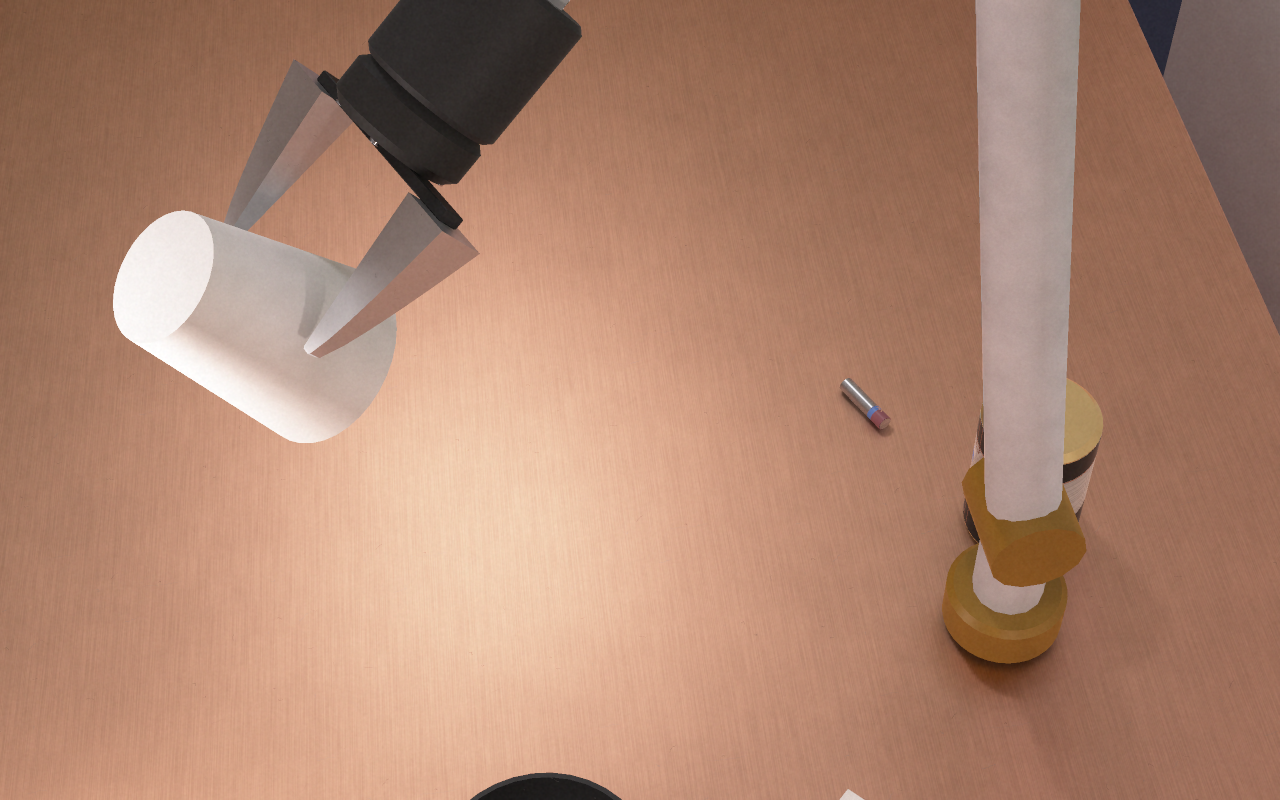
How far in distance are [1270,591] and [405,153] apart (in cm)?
66.7

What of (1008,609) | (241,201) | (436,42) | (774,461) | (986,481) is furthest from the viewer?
(774,461)

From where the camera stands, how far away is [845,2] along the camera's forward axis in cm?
155.3

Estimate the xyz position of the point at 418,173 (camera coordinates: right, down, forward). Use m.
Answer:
(-0.096, -0.099, 0.800)

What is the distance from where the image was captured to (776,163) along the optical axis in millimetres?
1430

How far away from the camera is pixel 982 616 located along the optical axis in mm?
1120

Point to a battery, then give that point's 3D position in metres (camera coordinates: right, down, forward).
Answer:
(865, 403), at (0.155, 0.002, 1.261)

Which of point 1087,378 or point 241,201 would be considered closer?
point 241,201

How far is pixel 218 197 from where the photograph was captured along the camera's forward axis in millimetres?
1423

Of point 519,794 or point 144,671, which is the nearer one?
point 519,794

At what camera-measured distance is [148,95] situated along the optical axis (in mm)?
1502

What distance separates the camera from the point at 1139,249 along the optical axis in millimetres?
1360

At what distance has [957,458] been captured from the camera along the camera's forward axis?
1241 mm

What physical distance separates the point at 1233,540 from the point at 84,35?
100.9 centimetres

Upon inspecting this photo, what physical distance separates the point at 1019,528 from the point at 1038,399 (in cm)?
11.2

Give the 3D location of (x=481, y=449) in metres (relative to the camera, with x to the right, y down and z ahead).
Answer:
(-0.108, 0.034, 1.258)

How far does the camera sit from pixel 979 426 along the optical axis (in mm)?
1134

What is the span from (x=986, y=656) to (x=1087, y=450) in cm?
14.2
